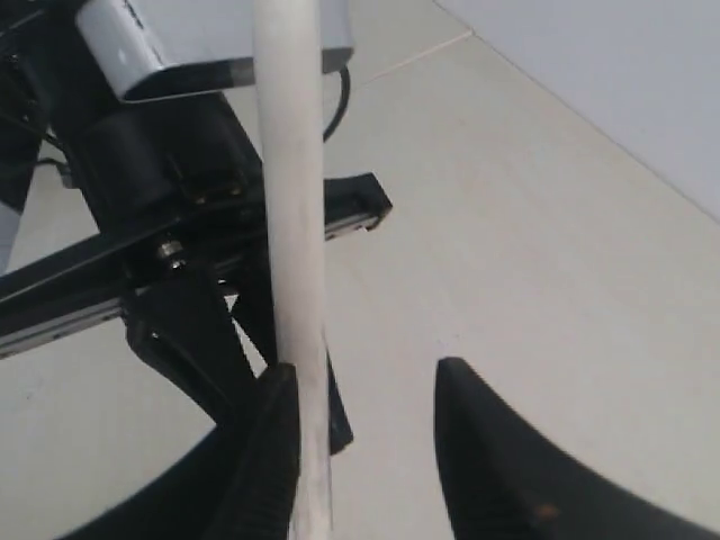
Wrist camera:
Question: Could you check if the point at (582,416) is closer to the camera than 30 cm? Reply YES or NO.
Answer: NO

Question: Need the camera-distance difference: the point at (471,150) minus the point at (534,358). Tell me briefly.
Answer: 18 cm behind.

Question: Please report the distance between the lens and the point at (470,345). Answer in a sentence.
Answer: I'd estimate 45 cm.

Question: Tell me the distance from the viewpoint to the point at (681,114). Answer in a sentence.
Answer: It's roughly 43 cm from the lens.

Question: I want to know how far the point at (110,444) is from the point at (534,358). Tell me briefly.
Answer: Best guess: 36 cm.

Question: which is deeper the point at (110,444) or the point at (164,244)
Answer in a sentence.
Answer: The farther one is the point at (110,444).

